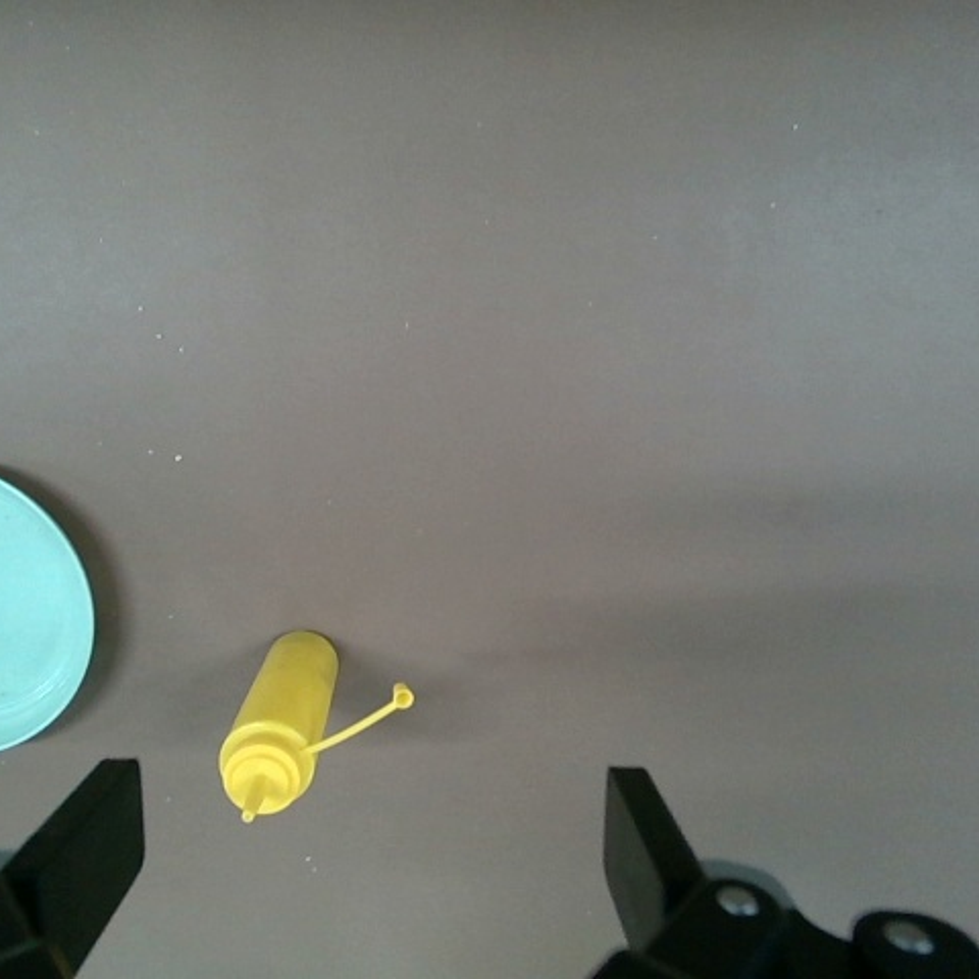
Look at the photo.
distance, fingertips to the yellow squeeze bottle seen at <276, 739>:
9.3 in
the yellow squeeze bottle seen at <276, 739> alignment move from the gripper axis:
left: 2.5 in, down: 3.3 in
